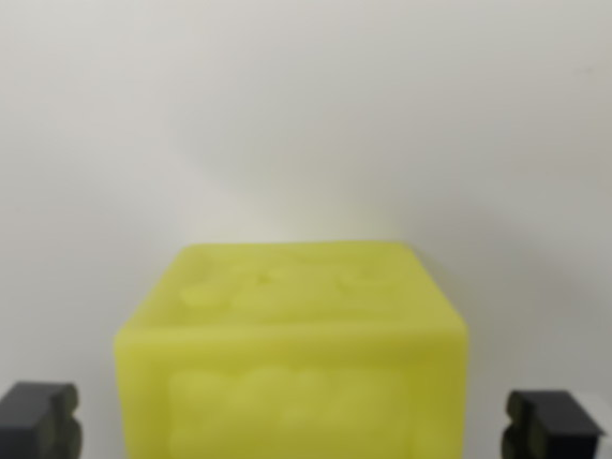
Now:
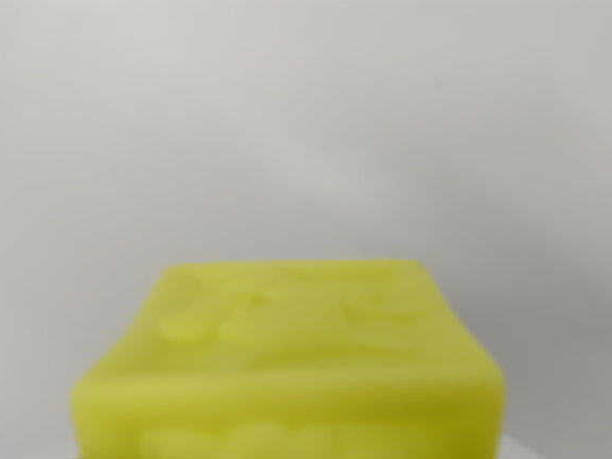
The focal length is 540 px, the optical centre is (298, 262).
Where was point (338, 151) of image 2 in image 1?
[379, 199]
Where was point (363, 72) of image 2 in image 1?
[436, 35]
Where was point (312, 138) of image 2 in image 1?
[326, 174]
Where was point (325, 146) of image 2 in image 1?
[352, 189]
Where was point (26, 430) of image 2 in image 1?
out of view
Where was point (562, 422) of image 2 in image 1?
out of view
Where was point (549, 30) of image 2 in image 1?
out of view
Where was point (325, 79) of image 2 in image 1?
[354, 52]
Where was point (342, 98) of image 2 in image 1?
[389, 90]
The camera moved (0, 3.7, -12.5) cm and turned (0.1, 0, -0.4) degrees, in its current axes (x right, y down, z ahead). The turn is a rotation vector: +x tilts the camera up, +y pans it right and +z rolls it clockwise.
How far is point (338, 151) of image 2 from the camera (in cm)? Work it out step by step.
In image 1: (379, 199)
Lens distortion: small
Corrected for the turn = (379, 199) rotated by (-0.1, 0, 0.4) degrees = (379, 201)
Parallax in y = 201 - 151 = 50 px
Pixels from centre = 201 - 262 = -61 px
Depth = (focal length · move down - pixels from centre · move ahead) / parallax = (540 · 3.7 - (-61) · (-12.5)) / 50 = (1998 - 762.5) / 50 = 1235.5 / 50 = 24.7 cm
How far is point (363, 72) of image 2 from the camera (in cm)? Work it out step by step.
In image 1: (436, 35)
Lens distortion: small
Corrected for the turn = (436, 35) rotated by (-0.1, 0, 0.4) degrees = (437, 37)
Parallax in x = 437 - 363 = 74 px
Pixels from centre = 437 - 298 = 139 px
Depth = (focal length · move right - pixels from centre · move ahead) / parallax = (540 · 0 - 139 · (-12.5)) / 74 = (0 - (-1737.5)) / 74 = 1737.5 / 74 = 23.5 cm
